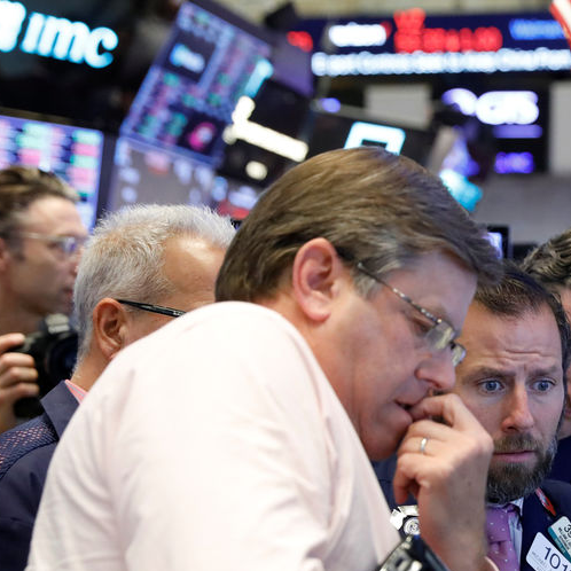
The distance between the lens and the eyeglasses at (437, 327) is 1.68 m.
